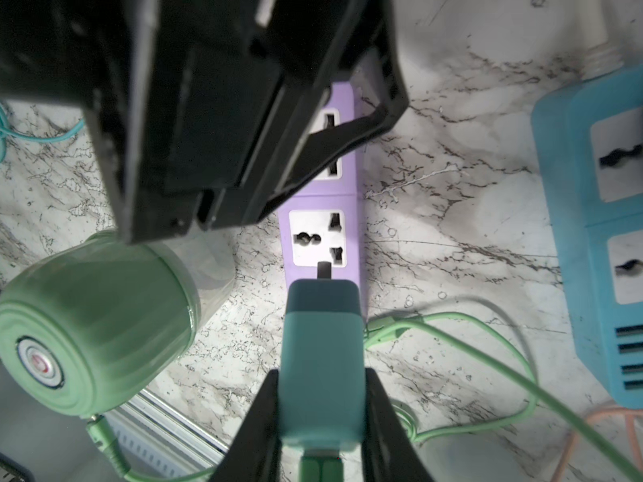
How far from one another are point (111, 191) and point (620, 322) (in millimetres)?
215

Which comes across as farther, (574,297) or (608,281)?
(574,297)

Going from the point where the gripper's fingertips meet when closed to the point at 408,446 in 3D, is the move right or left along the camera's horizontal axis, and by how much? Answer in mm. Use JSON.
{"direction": "right", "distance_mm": 20}

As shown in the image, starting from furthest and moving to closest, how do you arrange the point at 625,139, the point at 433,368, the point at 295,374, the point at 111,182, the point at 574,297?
the point at 433,368 → the point at 574,297 → the point at 625,139 → the point at 295,374 → the point at 111,182

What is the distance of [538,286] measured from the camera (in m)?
0.17

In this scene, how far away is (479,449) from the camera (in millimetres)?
218

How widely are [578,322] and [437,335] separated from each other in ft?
0.25

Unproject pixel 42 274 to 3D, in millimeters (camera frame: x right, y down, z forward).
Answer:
(-132, 15, 127)

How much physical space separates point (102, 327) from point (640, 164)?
24.5cm

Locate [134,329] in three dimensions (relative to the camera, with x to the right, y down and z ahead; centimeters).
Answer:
(-9.4, 4.1, 13.6)

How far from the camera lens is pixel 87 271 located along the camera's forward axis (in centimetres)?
13.4

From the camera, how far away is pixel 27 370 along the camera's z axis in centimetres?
13.7

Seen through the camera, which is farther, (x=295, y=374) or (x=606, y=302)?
(x=606, y=302)

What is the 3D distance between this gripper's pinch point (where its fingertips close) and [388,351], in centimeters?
13.0

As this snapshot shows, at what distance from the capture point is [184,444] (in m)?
0.33

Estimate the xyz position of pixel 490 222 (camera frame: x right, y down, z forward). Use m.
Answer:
(0.101, -0.011, 0.162)

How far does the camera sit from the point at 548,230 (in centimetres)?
15.6

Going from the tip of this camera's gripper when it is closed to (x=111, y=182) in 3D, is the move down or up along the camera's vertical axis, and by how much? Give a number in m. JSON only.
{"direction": "up", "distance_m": 0.060}

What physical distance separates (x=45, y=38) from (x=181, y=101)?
0.02m

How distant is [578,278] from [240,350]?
252mm

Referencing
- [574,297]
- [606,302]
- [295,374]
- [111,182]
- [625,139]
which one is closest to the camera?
[111,182]

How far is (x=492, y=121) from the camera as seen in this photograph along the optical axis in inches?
5.73

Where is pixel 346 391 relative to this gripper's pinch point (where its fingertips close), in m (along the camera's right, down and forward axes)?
(0.007, -0.008, -0.019)

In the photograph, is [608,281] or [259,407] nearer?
[259,407]

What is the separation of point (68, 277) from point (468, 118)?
0.22m

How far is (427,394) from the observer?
0.704ft

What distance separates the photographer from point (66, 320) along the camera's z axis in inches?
4.74
